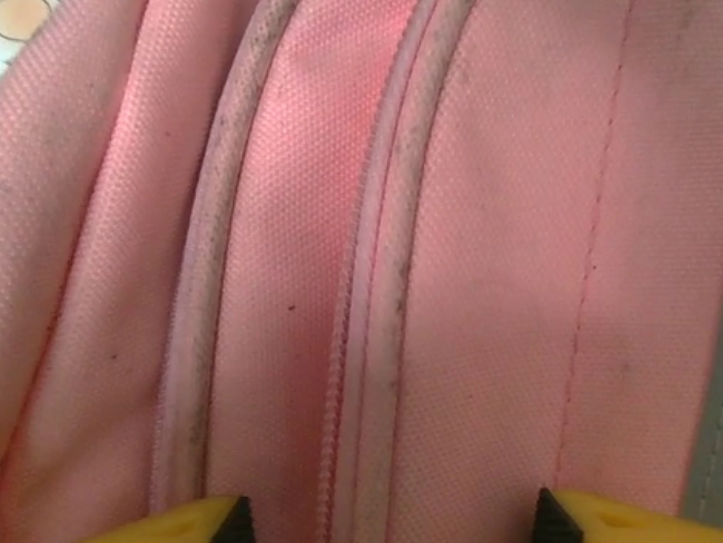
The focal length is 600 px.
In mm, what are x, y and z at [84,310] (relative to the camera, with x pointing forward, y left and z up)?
(90, 41, -6)

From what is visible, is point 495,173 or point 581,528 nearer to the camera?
point 581,528

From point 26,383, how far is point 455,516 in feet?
0.22

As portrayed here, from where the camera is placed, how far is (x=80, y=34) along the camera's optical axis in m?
0.09

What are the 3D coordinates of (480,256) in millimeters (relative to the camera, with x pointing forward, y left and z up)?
(93, -18, 2)

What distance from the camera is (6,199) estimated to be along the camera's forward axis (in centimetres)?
8.2

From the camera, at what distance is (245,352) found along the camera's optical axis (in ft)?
0.31

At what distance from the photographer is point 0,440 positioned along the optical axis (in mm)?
85

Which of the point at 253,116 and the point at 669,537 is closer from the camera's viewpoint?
the point at 669,537

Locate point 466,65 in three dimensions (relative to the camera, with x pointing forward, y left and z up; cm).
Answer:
(9.3, -1.6, 3.2)

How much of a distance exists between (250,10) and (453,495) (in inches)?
3.38

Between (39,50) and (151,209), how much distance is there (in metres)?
0.03

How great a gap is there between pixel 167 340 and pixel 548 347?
0.205 feet

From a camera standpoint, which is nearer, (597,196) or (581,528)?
(581,528)

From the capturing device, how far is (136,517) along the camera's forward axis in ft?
0.33

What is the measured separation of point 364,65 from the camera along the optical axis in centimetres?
9.8

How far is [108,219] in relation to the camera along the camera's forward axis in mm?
91

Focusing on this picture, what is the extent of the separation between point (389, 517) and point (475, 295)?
1.41 inches

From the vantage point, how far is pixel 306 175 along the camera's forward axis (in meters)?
0.10

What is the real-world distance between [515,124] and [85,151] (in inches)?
2.55

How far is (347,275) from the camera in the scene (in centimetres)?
9.3
